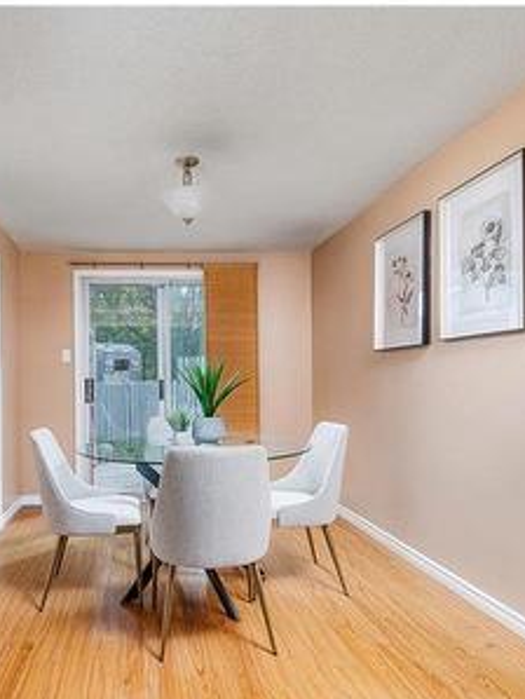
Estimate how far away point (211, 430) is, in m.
3.041
